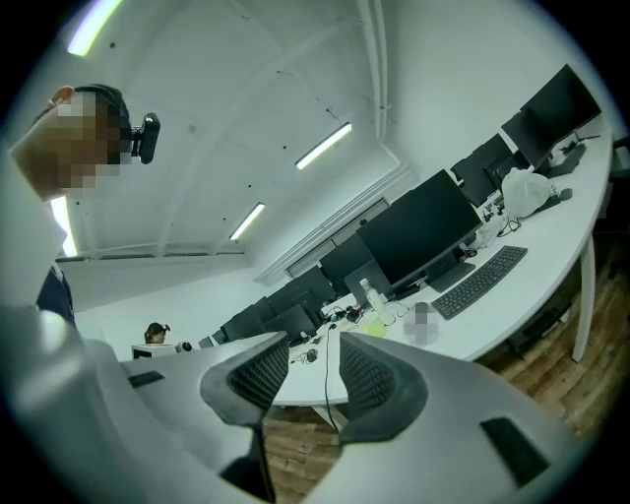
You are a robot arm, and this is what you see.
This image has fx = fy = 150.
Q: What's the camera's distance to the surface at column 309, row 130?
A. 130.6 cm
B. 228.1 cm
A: B
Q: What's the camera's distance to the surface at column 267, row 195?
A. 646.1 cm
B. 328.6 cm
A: B
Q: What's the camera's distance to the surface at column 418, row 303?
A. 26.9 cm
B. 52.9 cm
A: B
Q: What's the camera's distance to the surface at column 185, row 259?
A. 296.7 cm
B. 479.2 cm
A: A
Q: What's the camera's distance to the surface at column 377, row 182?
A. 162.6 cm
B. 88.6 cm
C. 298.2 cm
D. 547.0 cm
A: C
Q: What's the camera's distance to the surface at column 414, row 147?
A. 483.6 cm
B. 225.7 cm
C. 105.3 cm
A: B
